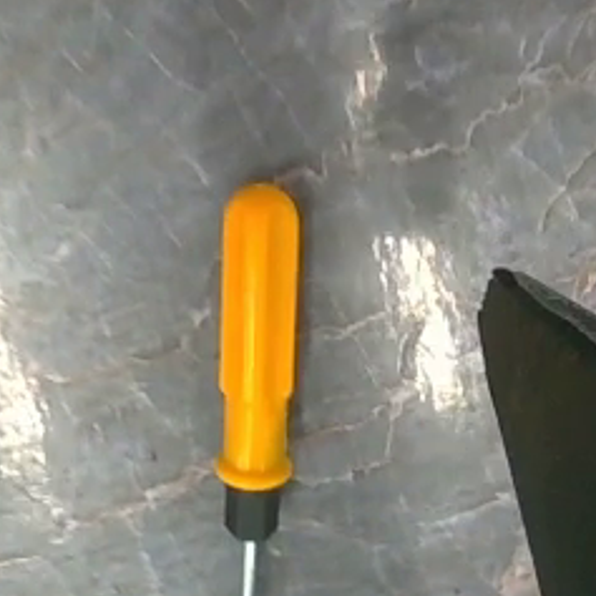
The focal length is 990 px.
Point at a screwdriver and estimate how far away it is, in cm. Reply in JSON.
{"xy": [260, 215], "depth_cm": 22.8}
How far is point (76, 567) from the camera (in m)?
0.265
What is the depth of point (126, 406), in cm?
25.4
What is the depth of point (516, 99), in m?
0.232
